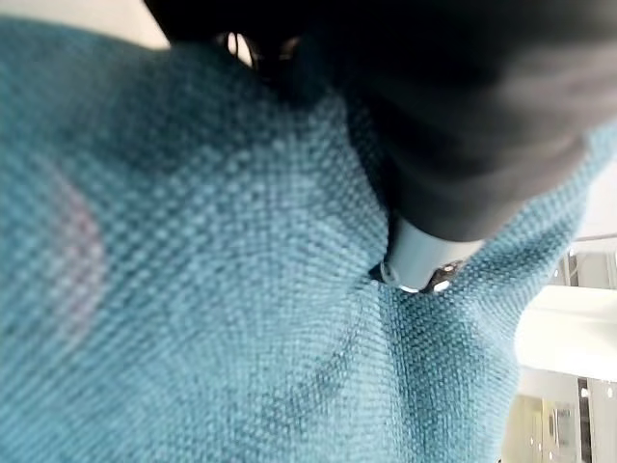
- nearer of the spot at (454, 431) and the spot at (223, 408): The spot at (223, 408).
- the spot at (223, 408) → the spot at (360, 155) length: 6.7 cm.
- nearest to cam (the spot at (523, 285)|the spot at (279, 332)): The spot at (279, 332).
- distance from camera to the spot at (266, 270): 6.1 cm.
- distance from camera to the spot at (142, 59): 5.3 cm.
